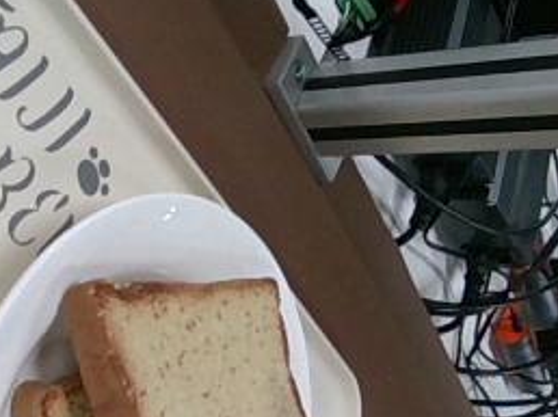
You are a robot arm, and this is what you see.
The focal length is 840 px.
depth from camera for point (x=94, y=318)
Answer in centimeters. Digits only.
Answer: 28.5
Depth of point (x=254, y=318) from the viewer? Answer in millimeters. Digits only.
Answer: 352
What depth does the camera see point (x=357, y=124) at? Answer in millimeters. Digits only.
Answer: 452
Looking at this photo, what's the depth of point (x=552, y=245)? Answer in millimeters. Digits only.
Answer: 799
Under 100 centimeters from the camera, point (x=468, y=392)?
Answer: yes
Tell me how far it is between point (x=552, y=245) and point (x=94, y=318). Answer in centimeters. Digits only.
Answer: 60.2
